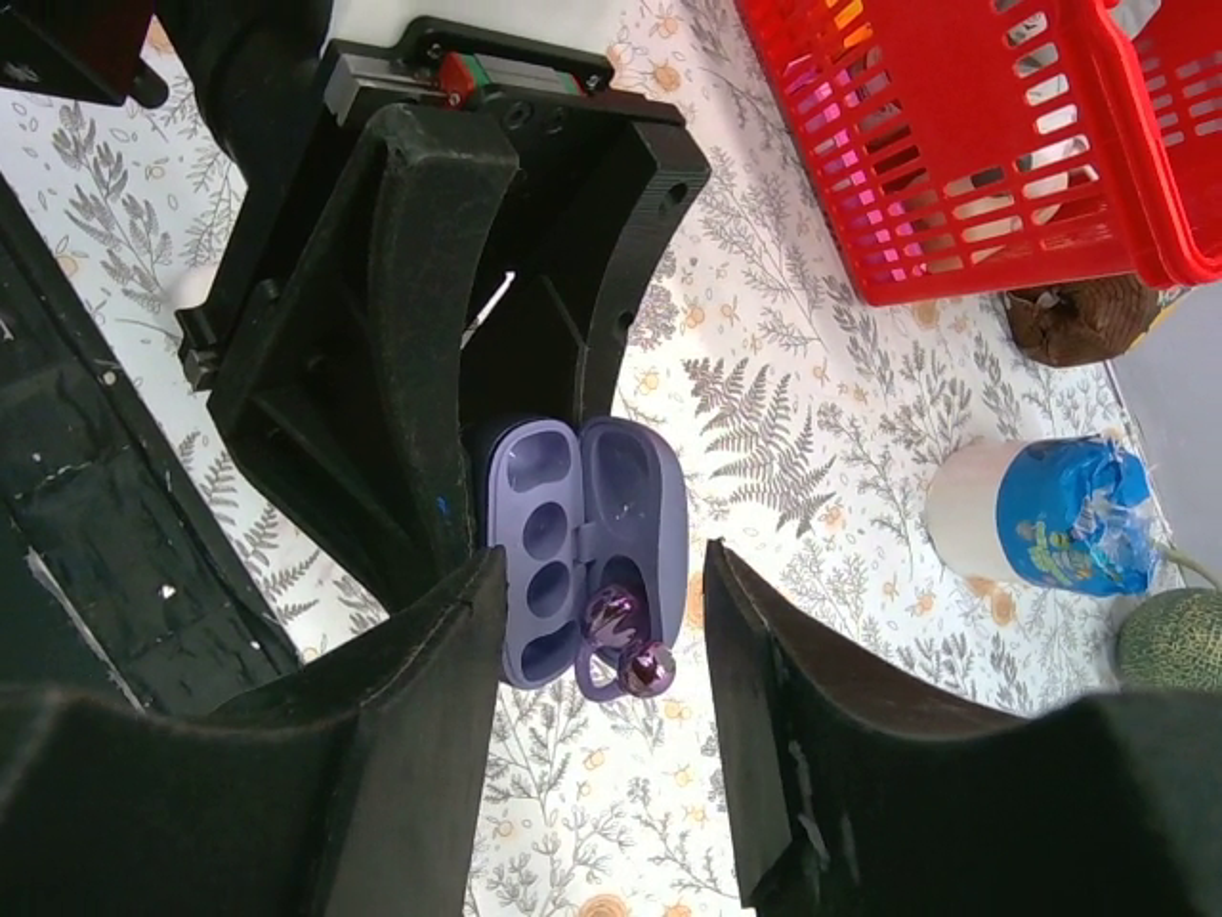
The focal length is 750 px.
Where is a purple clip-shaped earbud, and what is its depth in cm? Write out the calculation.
Pixel: (617, 612)
Opposite edges: (617, 585), (627, 695)
Size in the image = sqrt((627 - 617)**2 + (695 - 585)**2) = 110 px
True size ~ 2.6 cm
Depth = focal length * true size / size in the image = 750 * 2.6 / 110 = 17.7 cm
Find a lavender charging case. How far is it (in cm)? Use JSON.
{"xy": [583, 507], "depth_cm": 17.5}
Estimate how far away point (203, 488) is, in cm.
39.4
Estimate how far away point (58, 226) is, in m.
0.37
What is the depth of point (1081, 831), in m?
0.04
